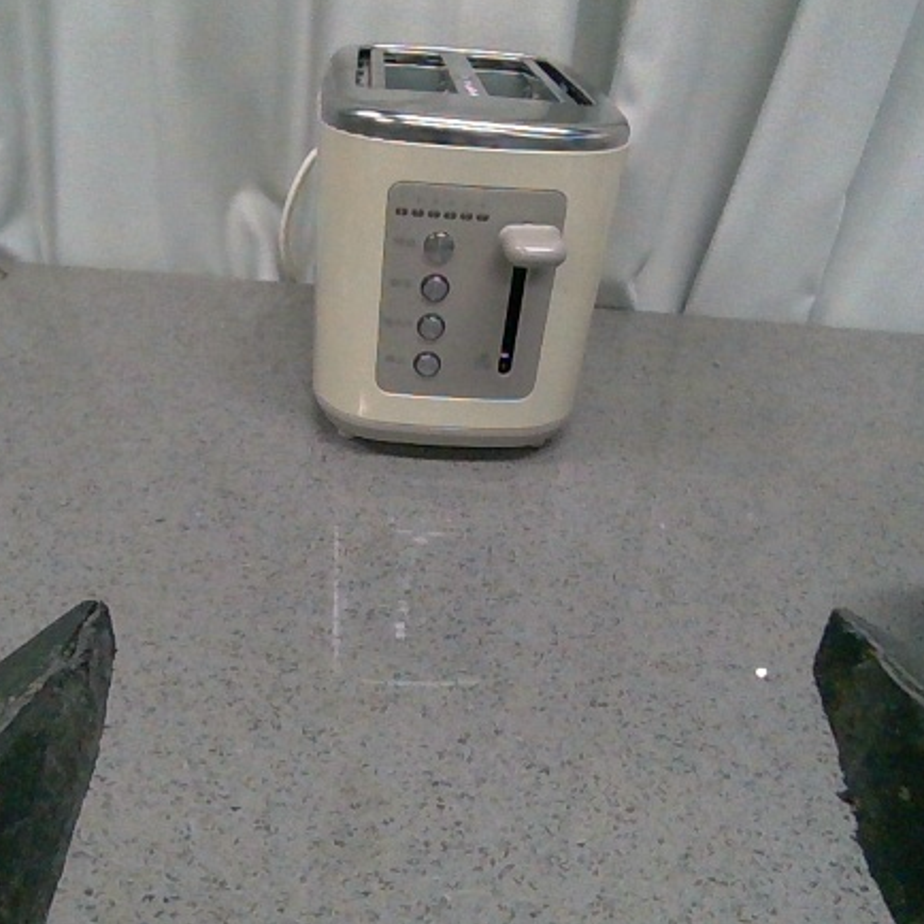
The gripper's remaining advance to be level with the toaster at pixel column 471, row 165 is 332 mm.
The toaster is positioned to the gripper's right.
